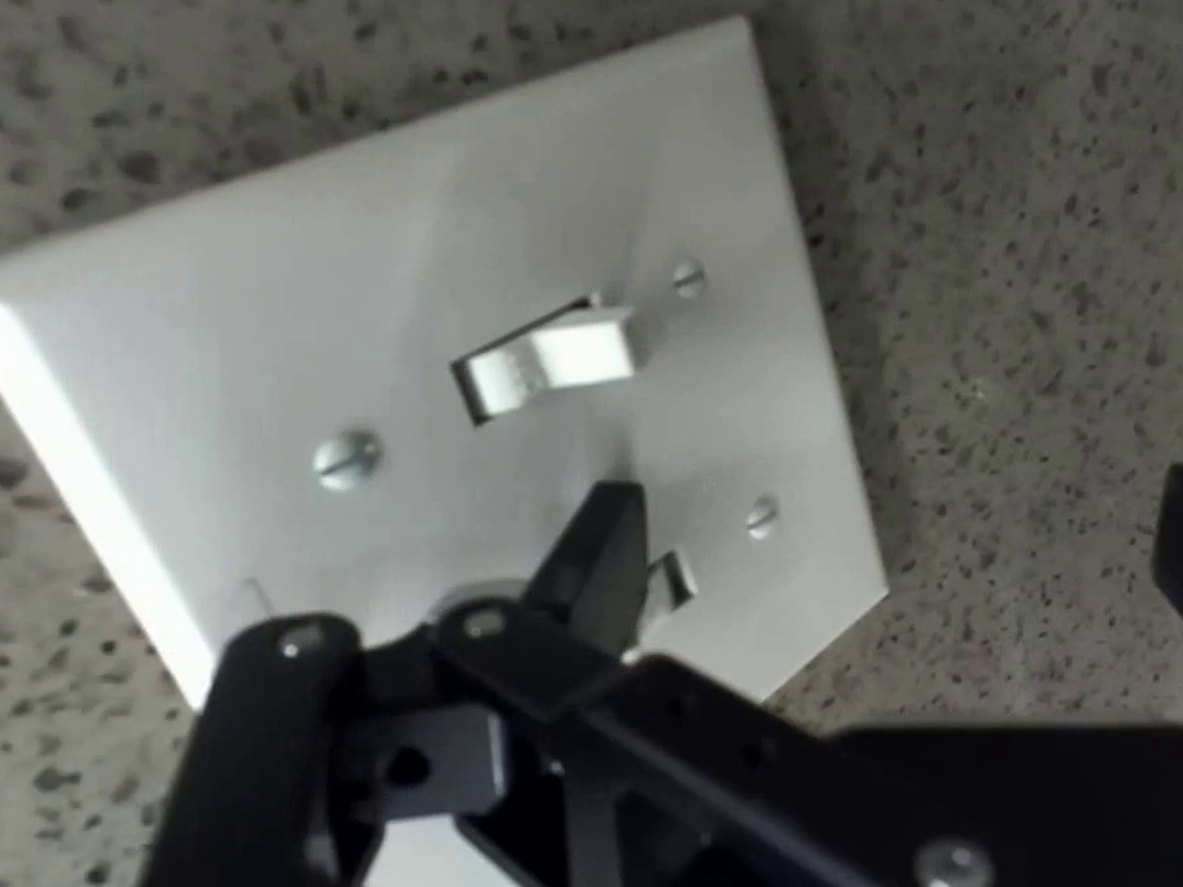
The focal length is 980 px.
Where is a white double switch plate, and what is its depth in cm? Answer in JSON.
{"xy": [245, 323], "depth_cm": 11.6}
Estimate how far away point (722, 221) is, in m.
0.160
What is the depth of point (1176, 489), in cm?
15.5
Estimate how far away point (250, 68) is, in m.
0.116
